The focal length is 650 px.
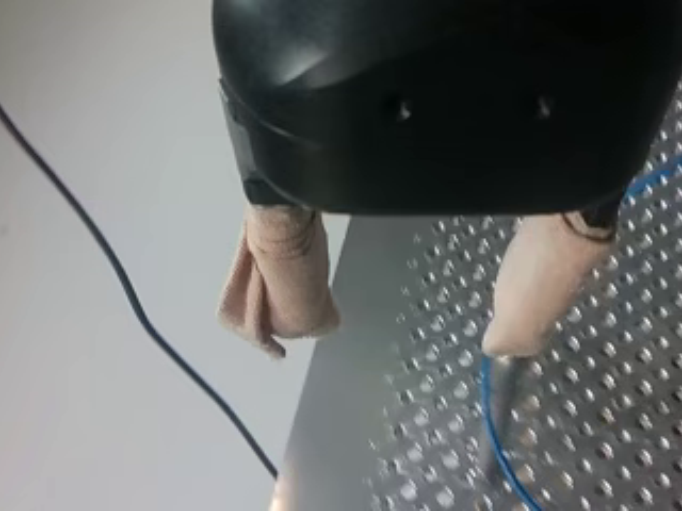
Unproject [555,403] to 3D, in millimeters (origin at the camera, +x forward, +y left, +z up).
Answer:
(361, -122, -84)

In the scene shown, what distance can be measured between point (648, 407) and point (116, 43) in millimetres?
535

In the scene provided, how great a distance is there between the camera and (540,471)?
1.124 ft

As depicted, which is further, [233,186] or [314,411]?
[233,186]

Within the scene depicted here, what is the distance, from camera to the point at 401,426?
14.44 inches

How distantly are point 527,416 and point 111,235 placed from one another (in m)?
0.31

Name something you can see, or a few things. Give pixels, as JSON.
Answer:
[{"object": "cable", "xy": [491, 424]}]

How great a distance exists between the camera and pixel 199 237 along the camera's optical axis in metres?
0.46

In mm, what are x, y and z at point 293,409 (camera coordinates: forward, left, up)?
(385, 28, -92)

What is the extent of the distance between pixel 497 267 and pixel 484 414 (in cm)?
9.9

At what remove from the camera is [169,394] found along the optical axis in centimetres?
40.8

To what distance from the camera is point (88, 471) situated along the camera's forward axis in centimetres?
39.2

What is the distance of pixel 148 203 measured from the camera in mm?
490

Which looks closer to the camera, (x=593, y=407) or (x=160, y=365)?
(x=593, y=407)

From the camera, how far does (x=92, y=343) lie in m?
0.44

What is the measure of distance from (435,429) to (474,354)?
0.168ft

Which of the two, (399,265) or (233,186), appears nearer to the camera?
(399,265)

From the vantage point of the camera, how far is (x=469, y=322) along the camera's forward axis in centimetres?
39.5
